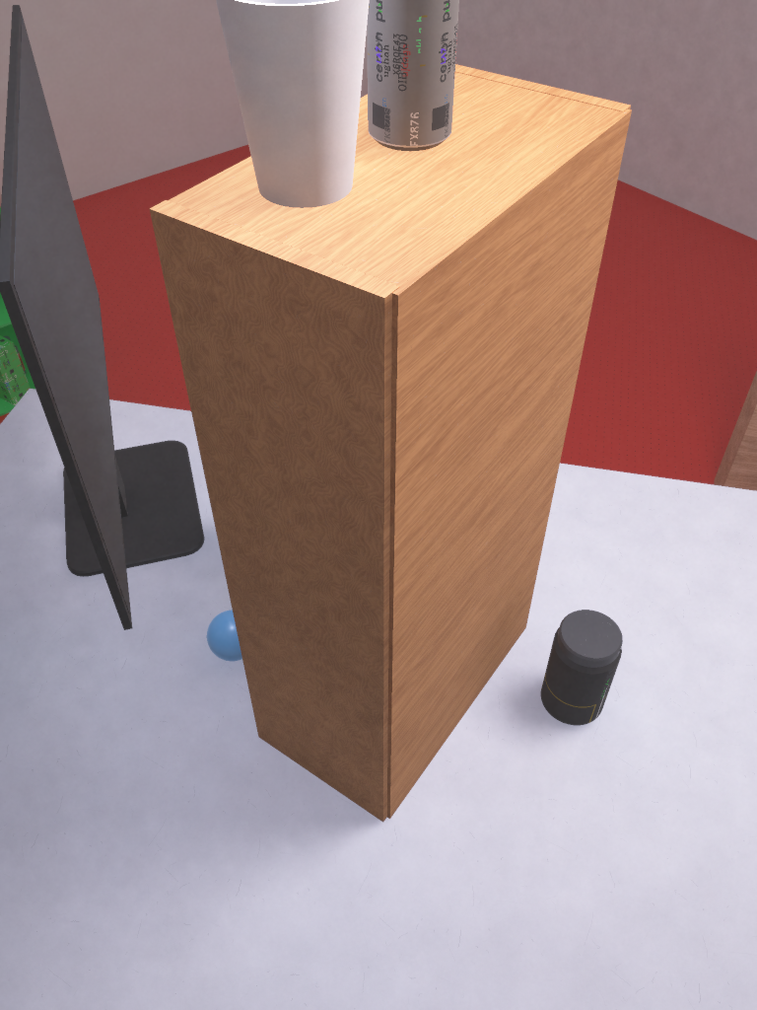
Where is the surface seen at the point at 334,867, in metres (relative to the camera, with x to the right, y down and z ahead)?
(-0.041, 0.340, 0.797)

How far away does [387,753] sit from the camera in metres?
0.74

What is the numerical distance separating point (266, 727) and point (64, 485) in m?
0.49

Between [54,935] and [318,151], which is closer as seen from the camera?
[318,151]

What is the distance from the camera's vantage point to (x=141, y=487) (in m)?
1.14

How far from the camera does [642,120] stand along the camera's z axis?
11.555ft

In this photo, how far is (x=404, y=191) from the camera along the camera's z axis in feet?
1.60

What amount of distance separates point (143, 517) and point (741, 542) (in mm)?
769

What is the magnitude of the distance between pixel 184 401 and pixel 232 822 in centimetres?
200.0

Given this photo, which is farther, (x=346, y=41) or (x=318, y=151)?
(x=318, y=151)

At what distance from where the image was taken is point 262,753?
879 mm

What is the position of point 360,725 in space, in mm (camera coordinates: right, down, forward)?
(-16, 188, 722)

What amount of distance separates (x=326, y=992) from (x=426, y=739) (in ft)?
0.76

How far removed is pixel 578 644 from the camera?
0.82 metres

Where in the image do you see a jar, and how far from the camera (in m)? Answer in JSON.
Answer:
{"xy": [582, 667], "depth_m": 0.825}

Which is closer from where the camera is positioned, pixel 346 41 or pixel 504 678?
pixel 346 41

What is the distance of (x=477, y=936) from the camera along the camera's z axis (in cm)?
75.4

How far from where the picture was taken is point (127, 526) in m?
1.09
